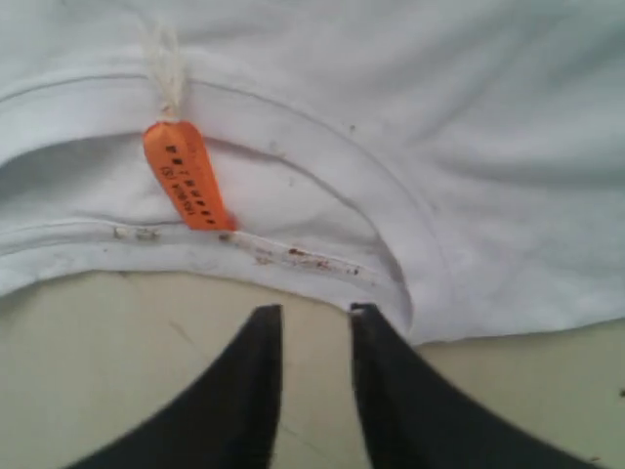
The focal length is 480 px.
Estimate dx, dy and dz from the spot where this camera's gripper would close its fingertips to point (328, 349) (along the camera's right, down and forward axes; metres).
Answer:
(0.006, 0.028, 0.090)

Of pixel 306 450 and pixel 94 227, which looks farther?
pixel 306 450

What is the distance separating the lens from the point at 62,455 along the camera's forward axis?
265mm

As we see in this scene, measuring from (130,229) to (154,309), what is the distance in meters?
0.044

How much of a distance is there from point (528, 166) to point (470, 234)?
1.23 inches

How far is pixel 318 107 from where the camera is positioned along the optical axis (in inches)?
6.05

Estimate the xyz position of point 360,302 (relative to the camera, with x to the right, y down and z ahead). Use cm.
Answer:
(2.0, 3.6, 19.5)

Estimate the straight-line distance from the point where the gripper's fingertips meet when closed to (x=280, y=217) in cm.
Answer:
6.1

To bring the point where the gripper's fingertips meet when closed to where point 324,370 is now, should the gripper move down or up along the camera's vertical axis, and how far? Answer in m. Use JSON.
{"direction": "down", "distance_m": 0.039}

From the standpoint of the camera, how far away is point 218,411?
7.2 cm

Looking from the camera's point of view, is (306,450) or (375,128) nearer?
(375,128)

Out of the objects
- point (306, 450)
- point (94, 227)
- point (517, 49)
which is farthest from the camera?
point (306, 450)

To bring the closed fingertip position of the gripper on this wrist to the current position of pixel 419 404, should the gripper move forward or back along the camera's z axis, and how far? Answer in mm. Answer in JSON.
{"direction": "back", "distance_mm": 46}

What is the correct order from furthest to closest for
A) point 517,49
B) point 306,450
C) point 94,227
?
point 306,450
point 94,227
point 517,49

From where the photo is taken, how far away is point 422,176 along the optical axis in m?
0.165

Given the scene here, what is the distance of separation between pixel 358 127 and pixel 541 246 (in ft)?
0.271

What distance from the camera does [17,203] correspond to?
17.9cm

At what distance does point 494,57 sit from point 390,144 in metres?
0.040

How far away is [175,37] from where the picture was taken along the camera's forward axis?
5.69 inches

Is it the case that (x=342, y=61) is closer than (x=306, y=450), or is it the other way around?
(x=342, y=61)

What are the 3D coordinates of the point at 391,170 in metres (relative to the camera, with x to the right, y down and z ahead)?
(0.027, -0.014, 0.163)

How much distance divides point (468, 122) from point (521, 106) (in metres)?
0.016

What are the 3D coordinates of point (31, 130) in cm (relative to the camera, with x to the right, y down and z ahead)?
(-8.9, -2.6, 15.5)

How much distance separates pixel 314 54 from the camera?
146 millimetres

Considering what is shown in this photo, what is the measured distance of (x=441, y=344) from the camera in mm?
207

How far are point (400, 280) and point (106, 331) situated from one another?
13.0 centimetres

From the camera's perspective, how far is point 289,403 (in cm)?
8.3
